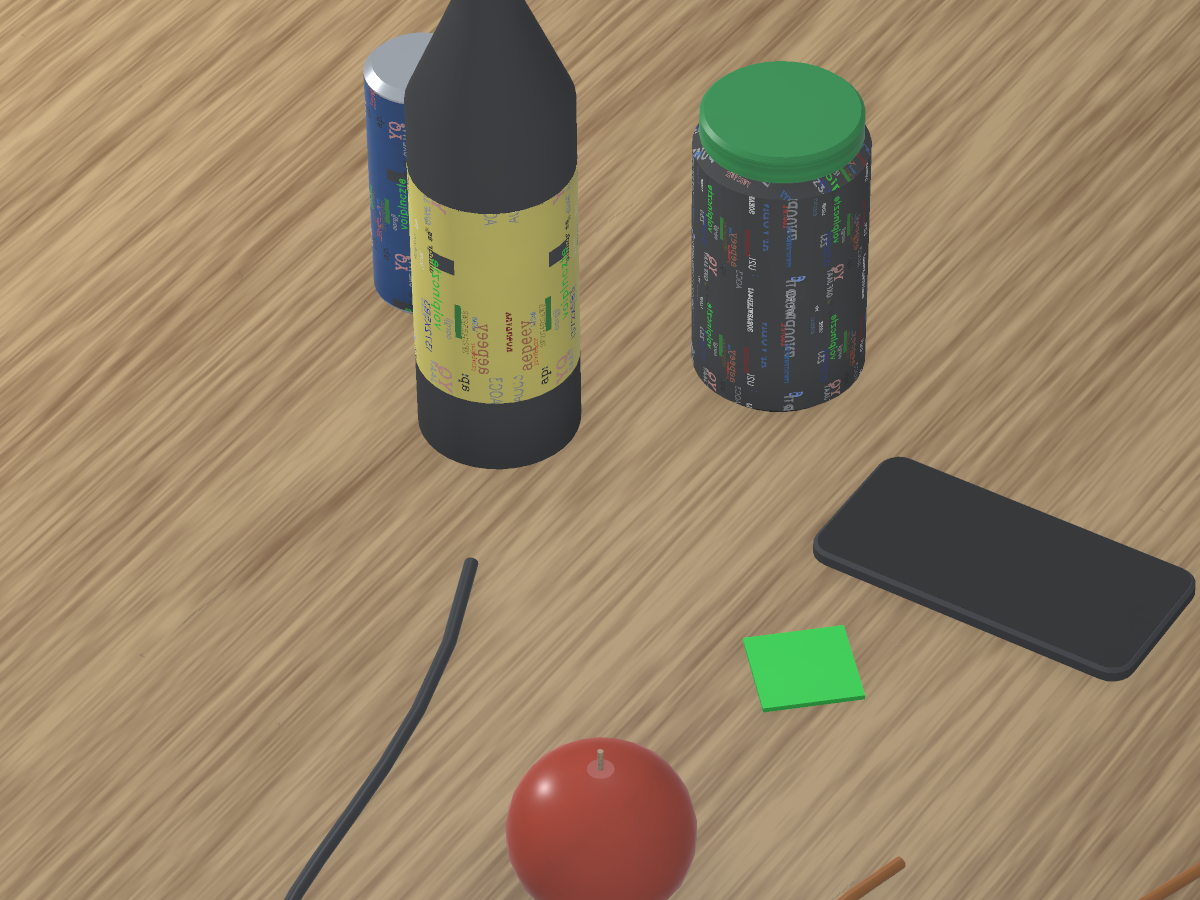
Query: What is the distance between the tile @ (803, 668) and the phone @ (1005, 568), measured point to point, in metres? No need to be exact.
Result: 0.1
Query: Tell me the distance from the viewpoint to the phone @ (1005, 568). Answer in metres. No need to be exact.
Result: 2.3
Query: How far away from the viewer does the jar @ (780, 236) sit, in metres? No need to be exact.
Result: 2.3
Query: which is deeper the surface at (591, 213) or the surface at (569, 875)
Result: surface at (591, 213)
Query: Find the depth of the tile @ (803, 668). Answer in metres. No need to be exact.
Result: 2.3
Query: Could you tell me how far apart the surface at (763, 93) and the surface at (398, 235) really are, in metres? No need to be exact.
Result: 0.2
